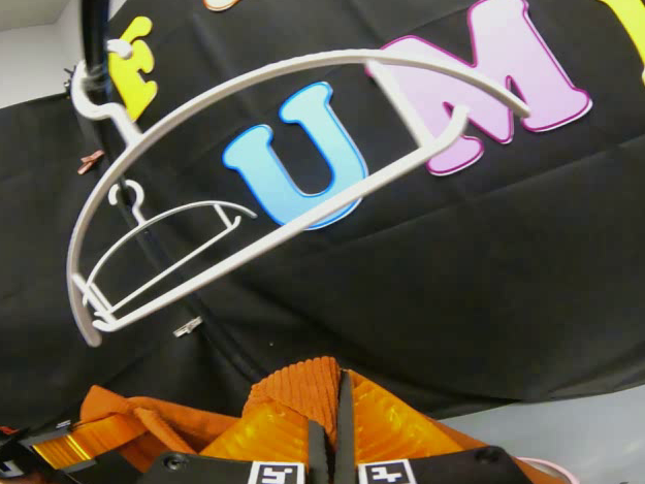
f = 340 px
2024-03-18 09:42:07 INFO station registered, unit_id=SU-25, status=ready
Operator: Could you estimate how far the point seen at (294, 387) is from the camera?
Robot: about 120 millimeters
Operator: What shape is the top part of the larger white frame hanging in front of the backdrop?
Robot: A long curved arch
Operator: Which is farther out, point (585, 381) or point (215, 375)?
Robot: point (215, 375)
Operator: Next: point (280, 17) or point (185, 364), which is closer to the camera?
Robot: point (280, 17)
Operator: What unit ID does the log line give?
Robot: SU-25
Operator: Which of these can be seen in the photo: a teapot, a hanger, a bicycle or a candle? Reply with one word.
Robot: Hanger
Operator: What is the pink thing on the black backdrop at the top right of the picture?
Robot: It is a decorative cutout of the letter M.
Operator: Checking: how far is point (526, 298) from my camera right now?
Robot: about 617 millimeters
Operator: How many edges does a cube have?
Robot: 12 edges
